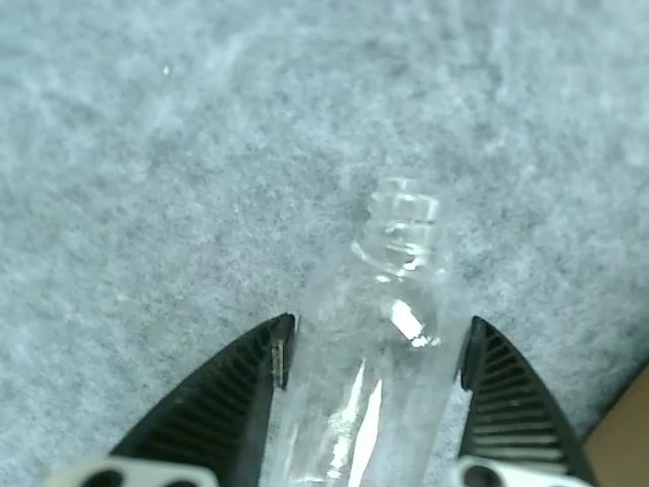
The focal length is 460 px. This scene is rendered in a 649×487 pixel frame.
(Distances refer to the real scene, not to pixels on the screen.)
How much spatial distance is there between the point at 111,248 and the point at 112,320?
24mm

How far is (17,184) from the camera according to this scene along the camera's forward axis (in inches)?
4.74

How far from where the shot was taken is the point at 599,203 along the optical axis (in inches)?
4.66

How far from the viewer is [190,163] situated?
11.7 centimetres

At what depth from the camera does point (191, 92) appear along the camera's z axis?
110 millimetres

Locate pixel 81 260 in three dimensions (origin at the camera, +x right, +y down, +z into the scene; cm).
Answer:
(-7.2, 0.4, 12.9)

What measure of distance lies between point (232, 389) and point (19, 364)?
0.09 meters

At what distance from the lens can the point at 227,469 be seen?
8.0cm

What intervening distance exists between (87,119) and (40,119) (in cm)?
1.2

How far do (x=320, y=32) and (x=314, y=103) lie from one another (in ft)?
0.05

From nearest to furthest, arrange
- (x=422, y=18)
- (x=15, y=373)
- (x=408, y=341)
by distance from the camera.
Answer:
(x=422, y=18) → (x=408, y=341) → (x=15, y=373)

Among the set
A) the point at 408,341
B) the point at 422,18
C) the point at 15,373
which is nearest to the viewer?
the point at 422,18

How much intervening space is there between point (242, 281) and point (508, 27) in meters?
0.09

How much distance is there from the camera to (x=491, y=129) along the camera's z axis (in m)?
0.11

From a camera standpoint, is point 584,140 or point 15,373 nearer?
point 584,140

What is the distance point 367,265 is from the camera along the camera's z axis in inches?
4.77

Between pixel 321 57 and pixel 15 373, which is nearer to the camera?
pixel 321 57

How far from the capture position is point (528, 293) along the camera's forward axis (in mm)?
129

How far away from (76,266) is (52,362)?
0.124ft

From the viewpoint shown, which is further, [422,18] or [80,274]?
[80,274]

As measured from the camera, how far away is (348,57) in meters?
0.11

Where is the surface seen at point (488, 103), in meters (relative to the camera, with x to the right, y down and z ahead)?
(0.036, -0.033, 0.109)

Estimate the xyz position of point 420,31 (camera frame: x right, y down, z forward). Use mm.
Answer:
(19, -48, 103)
